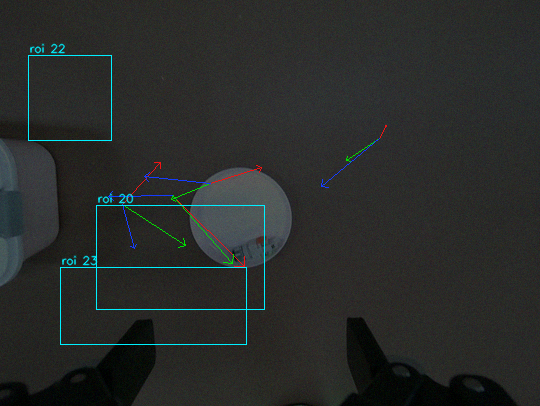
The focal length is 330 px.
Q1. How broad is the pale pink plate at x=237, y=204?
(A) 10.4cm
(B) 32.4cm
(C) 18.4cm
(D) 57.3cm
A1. C

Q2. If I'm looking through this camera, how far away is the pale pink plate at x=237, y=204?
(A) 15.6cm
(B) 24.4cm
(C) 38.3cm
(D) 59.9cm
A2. D

